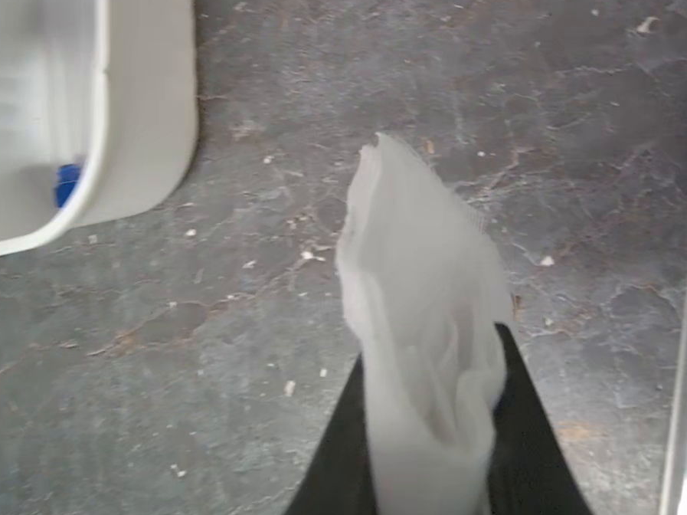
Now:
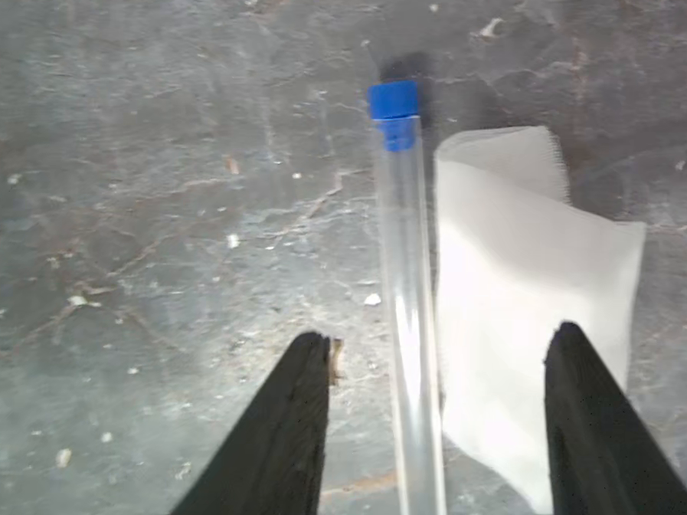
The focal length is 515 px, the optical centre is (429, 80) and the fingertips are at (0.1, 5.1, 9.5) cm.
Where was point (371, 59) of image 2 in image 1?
[542, 56]
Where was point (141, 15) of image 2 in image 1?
[364, 34]
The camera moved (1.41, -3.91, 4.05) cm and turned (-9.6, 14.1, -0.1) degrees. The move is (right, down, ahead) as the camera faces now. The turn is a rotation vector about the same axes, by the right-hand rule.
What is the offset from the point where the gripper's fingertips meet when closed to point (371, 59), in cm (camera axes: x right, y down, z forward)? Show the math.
Match in image 1: (542, 56)
Lens distortion: small
Corrected for the turn = (542, 56) rotated by (9.6, -14.1, 0.1) degrees = (414, -31)
Parallax in y = -31 - 59 = -90 px
Pixels from centre = -31 - 80 = -111 px
Depth = (focal length * move down - pixels from centre * move ahead) / parallax = (515 * (-3.91) - (-111) * 4.05) / (-90) = (-2013.65 - (-449.55)) / (-90) = -1564.1 / (-90) = 17.4 cm
Right of the camera = (x - centre x) * depth / focal length = (371 - 429) * 17.4 / 515 = -2.0 cm
Down from the camera = (y - centre y) * depth / focal length = (59 - 80) * 17.4 / 515 = -0.7 cm
Offset = (right, down, depth) - fingertips = (-2.0, -0.7, 17.4) - (0.1, 5.1, 9.5) = (-2.1, -5.8, 7.9) cm
Between the fingers? no
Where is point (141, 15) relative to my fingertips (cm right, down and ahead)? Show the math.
Match in image 1: (364, 34)
Lens distortion: small
Corrected for the turn = (364, 34) rotated by (9.6, -14.1, 0.1) degrees = (224, -62)
Parallax in x = 224 - 141 = 83 px
Pixels from centre = 224 - 429 = -205 px
Depth = (focal length * move right - pixels from centre * move ahead) / parallax = (515 * 1.41 - (-205) * 4.05) / 83 = (726.15 - (-830.25)) / 83 = 1556.4 / 83 = 18.8 cm
Right of the camera ~ -10.5 cm
Down from the camera ~ -2.2 cm
Offset = (right, down, depth) - fingertips = (-10.5, -2.2, 18.8) - (0.1, 5.1, 9.5) = (-10.6, -7.3, 9.3) cm
Between the fingers? no
